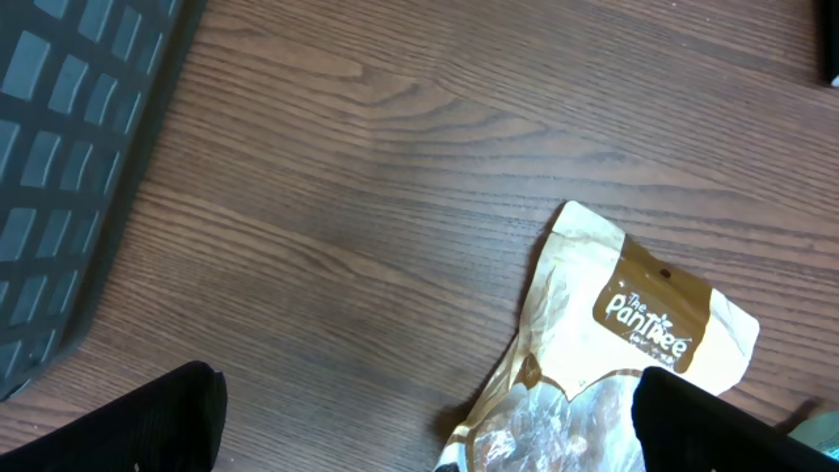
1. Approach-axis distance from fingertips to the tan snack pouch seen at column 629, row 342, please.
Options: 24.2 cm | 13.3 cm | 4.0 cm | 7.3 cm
13.3 cm
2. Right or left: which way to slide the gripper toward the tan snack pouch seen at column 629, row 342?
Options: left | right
right
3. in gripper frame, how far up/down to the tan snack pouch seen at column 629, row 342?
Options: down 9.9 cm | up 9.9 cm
down 9.9 cm
